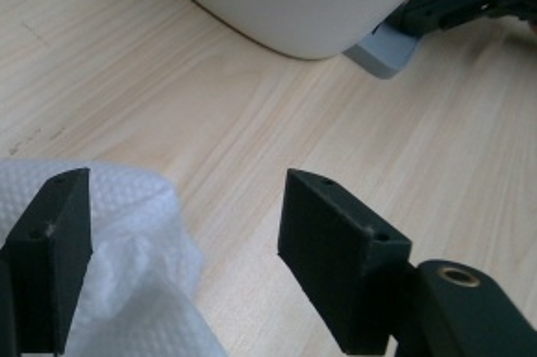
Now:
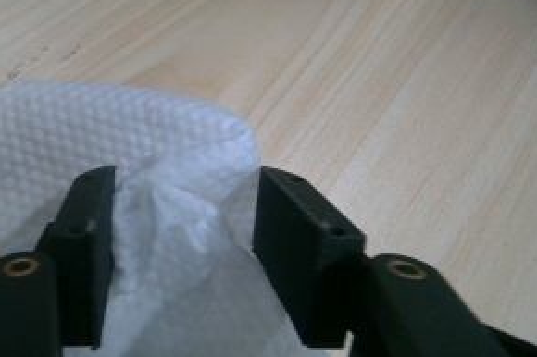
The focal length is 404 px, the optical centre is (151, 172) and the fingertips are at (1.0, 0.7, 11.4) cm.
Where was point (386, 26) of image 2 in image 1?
[298, 107]
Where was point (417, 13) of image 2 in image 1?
[323, 96]
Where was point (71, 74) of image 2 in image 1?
[57, 150]
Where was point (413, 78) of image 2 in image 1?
[318, 148]
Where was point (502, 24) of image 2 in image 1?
[387, 104]
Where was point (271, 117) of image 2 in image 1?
[207, 181]
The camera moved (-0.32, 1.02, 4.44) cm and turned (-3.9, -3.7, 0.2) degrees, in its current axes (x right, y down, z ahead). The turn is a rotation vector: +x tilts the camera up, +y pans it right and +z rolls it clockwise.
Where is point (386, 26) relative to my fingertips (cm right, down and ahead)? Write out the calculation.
Match in image 1: (298, 107)
Lens distortion: small
With the camera's turn undone = (298, 107) rotated by (3.9, 3.7, -0.2) degrees = (330, 76)
Parallax in x = 330 − 386 = -56 px
Pixels from centre = 330 − 151 = 179 px
Depth = (focal length × move right − pixels from centre × move ahead) ÷ parallax = (404 × (-0.32) − 179 × 4.44) ÷ (-56) = (-129.28 − 794.76) ÷ (-56) = -924.04 ÷ (-56) = 16.5 cm
Right of the camera = (x − centre x) × depth ÷ focal length = (386 − 151) × 16.5 ÷ 404 = 9.6 cm
Down from the camera = (y − centre y) × depth ÷ focal length = (26 − 172) × 16.5 ÷ 404 = -6.0 cm
From the fingertips = (right, down, depth) − fingertips = (9.6, -6.0, 16.5) − (1.0, 0.7, 11.4) = (8.6, -6.7, 5.1) cm
Between the fingers? no
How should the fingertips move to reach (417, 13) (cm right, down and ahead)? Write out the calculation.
Match in image 1: (323, 96)
Lens distortion: small
With the camera's turn undone = (323, 96) rotated by (3.9, 3.7, -0.2) degrees = (357, 64)
Parallax in x = 357 − 417 = -60 px
Pixels from centre = 357 − 151 = 206 px
Depth = (focal length × move right − pixels from centre × move ahead) ÷ parallax = (404 × (-0.32) − 206 × 4.44) ÷ (-60) = (-129.28 − 914.64) ÷ (-60) = -1043.92 ÷ (-60) = 17.4 cm
Right of the camera = (x − centre x) × depth ÷ focal length = (417 − 151) × 17.4 ÷ 404 = 11.5 cm
Down from the camera = (y − centre y) × depth ÷ focal length = (13 − 172) × 17.4 ÷ 404 = -6.8 cm
From the fingertips = (right, down, depth) − fingertips = (11.5, -6.8, 17.4) − (1.0, 0.7, 11.4) = (10.5, -7.5, 6.0) cm
Between the fingers? no
